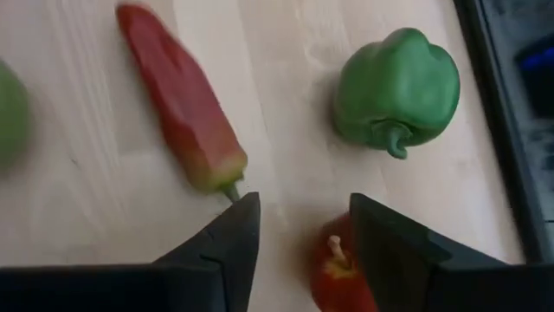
[request] What's the z-distance of the red chili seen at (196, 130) from the camera? Report lengths in cm. Digits only.
[reply] 15.1
[request] Under 20 cm from my fingertips to the light green fruit?
[reply] yes
[request] Align with the green pepper seen at (396, 99): left or right?
[reply] right
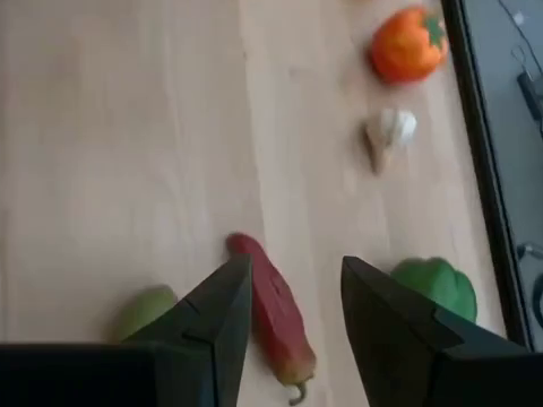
[request] What's the z-distance of the light green fruit seen at (156, 299) from the camera? Report lengths in cm. Digits only.
[reply] 24.5
[request] Under 20 cm from my fingertips to the red-orange tomato?
[reply] no
[request] Align with the light green fruit seen at (156, 299): left or right?
[reply] left
